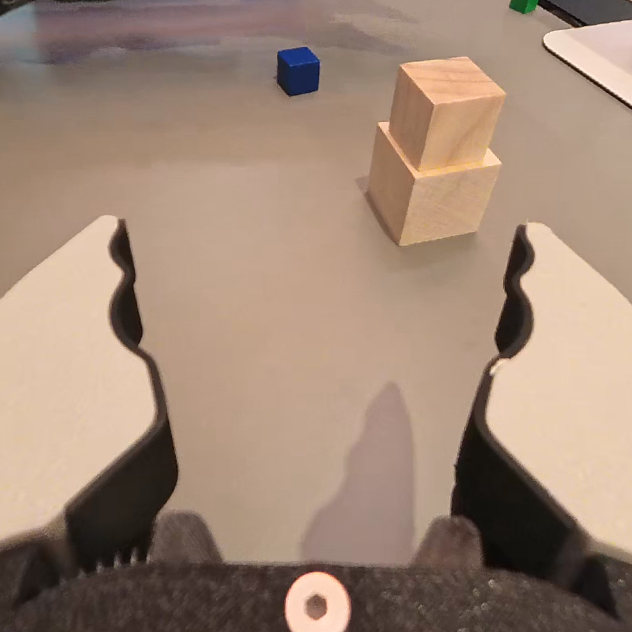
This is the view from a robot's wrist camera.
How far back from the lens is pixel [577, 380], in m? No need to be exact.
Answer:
I'd say 0.08 metres.
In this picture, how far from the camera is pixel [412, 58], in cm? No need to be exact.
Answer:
I'd say 43 centimetres.
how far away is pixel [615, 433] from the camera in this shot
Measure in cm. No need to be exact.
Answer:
7 centimetres from the camera.
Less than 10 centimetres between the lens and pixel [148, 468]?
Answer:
Yes.
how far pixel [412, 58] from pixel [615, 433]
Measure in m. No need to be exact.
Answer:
I'd say 0.43 metres.
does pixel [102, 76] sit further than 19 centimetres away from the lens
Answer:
Yes.
